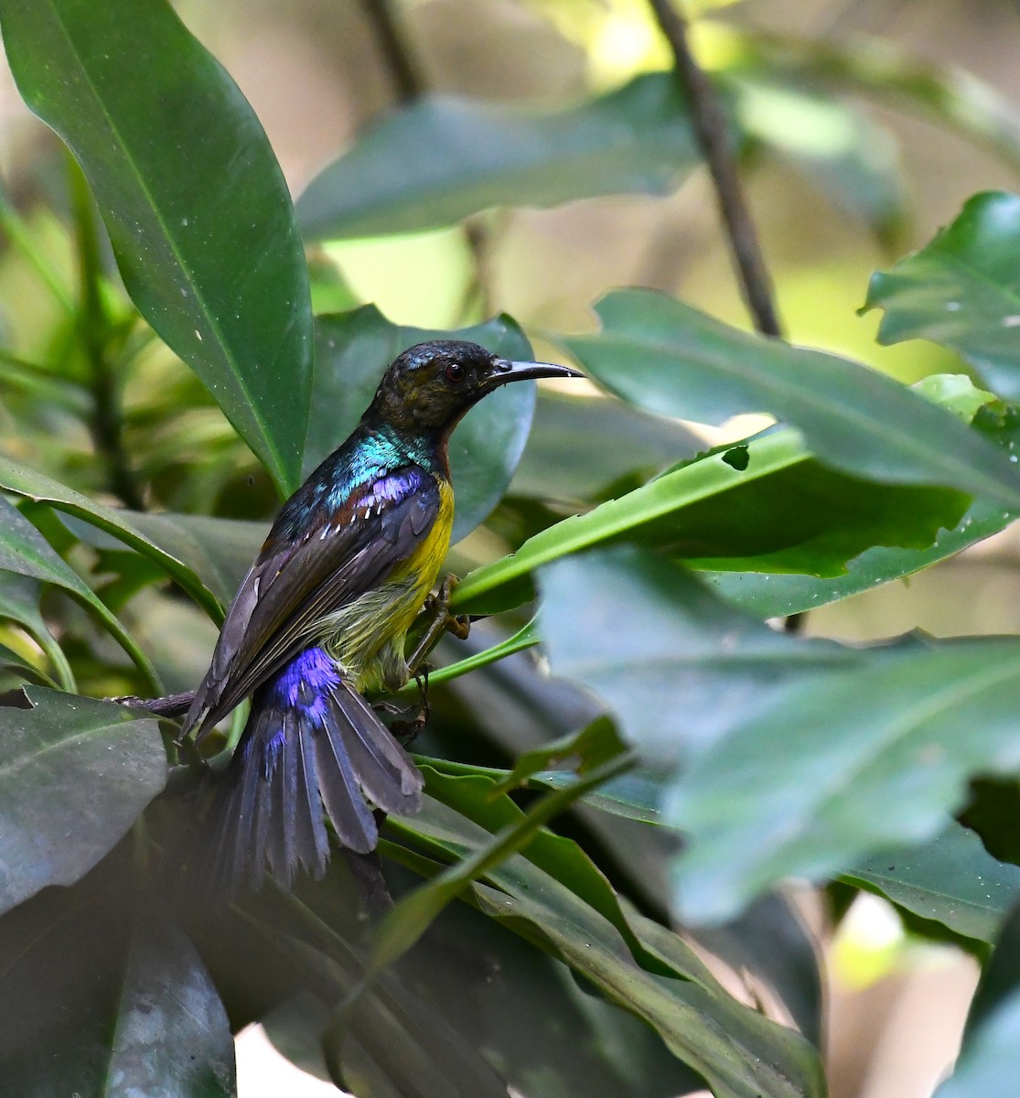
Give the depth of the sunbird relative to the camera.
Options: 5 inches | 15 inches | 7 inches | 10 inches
15 inches
